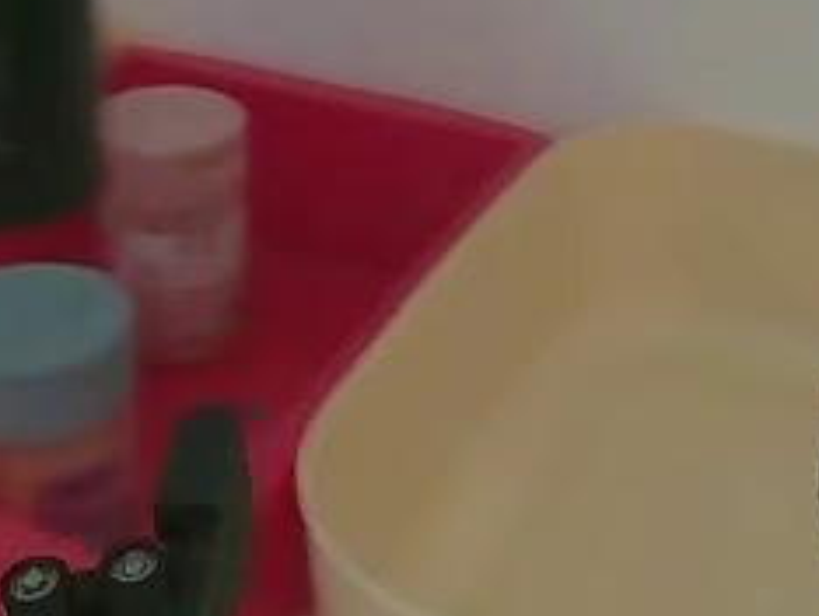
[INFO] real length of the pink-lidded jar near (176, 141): 9 centimeters.
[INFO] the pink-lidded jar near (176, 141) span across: 4 centimeters.
